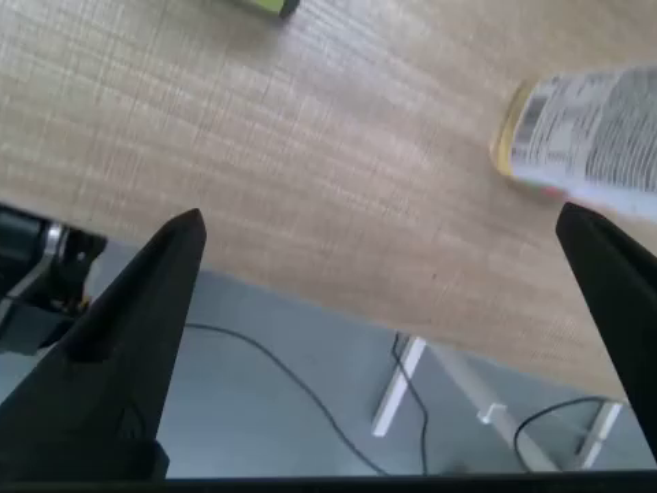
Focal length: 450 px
Operator: The spot at column 372, row 464 vs the spot at column 381, row 138, which is nearer the lens?
Robot: the spot at column 381, row 138
Operator: Which one is more in the foreground, the spot at column 70, row 197 or the spot at column 248, row 352?
Robot: the spot at column 70, row 197
Operator: Distance to the spot at column 430, row 285 exceeds distance to the spot at column 390, row 117 by how much?
Robot: 1.4 inches
Operator: What is the true 3D distance from the spot at column 248, row 352 to the spot at column 381, row 138?
Robot: 33.7 inches
Operator: What's the camera depth reading for the spot at column 427, row 30?
Robot: 8.9 inches
Operator: Give me the direct distance from the spot at column 427, row 30 to the spot at column 70, row 197.
Robot: 7.7 inches
